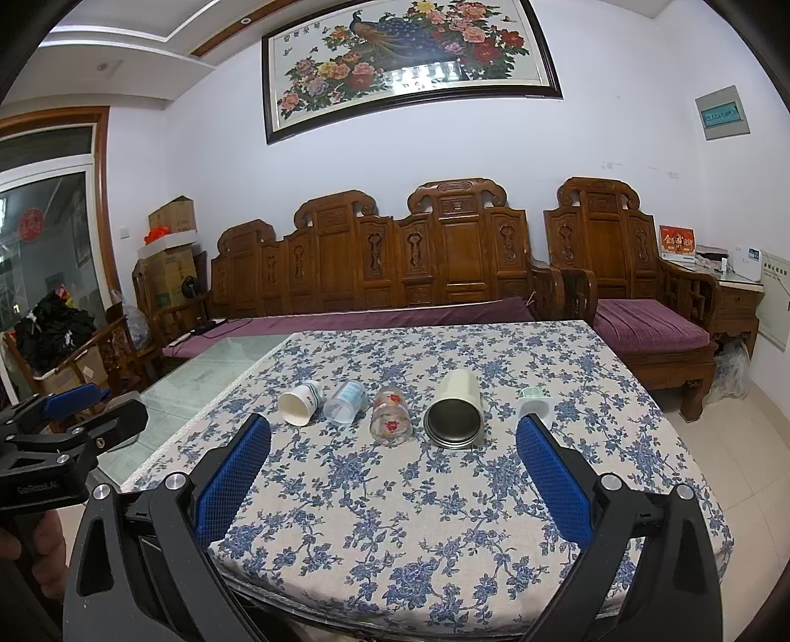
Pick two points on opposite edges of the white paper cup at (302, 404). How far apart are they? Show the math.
True size: about 6.5 cm
Edges: (293, 388), (310, 419)
Size in the image = sqrt((310 - 293)^2 + (419 - 388)^2) = 35 px
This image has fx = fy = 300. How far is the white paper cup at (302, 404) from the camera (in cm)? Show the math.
Depth = focal length * true size / size in the image = 300 * 6.5 / 35 = 55.7 cm
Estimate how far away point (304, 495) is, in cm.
37.6
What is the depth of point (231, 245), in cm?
188.3
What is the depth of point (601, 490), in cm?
6.2
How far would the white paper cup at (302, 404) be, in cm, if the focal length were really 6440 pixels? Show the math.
Depth = focal length * true size / size in the image = 6440 * 6.5 / 35 = 1196.0 cm
